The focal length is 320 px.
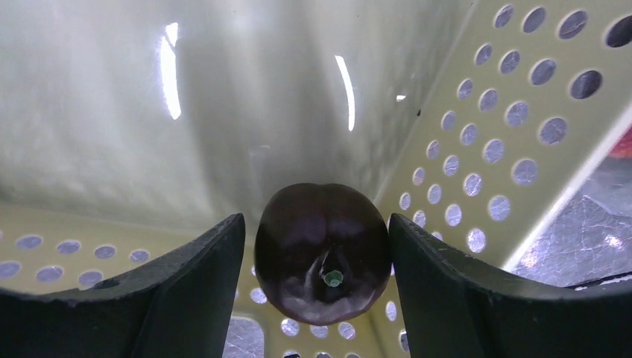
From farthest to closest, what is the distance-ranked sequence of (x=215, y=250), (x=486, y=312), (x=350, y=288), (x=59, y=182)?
(x=59, y=182) → (x=350, y=288) → (x=215, y=250) → (x=486, y=312)

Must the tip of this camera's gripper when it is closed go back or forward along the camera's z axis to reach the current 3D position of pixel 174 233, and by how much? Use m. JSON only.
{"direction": "forward", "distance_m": 0.028}

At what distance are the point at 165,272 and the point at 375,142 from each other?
4.74 inches

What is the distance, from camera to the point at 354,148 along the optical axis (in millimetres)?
170

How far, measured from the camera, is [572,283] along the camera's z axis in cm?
26.6

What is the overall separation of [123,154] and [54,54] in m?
0.047

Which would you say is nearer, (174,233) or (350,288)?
(350,288)

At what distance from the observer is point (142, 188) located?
6.36 inches

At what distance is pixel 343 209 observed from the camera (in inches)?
5.21

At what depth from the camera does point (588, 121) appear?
0.295ft

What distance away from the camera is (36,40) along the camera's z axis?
0.124m

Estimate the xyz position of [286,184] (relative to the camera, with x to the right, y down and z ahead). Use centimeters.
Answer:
(-1.9, 0.2, 17.4)

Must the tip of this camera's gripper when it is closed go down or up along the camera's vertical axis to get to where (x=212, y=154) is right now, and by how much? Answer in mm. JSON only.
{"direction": "up", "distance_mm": 31}

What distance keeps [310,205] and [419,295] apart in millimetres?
54

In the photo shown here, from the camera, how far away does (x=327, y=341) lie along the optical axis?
15.0 centimetres

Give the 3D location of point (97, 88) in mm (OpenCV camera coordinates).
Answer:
(-95, -39, 135)

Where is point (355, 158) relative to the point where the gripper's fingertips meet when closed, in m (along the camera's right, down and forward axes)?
(0.021, -0.030, 0.024)

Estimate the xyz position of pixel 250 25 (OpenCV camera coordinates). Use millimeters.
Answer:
(-29, -64, 133)

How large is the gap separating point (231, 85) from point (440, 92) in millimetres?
98

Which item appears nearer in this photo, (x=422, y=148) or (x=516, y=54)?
(x=516, y=54)

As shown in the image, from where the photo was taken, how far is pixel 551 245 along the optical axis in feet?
0.776

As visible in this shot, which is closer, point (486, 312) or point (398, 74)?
point (486, 312)

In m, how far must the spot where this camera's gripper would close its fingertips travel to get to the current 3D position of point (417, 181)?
0.052

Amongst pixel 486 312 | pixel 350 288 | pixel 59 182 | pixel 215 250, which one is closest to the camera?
pixel 486 312

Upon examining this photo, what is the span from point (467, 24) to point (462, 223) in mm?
91

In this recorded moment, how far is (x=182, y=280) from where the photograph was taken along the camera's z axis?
0.260 ft

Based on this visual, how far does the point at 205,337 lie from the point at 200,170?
0.088 metres
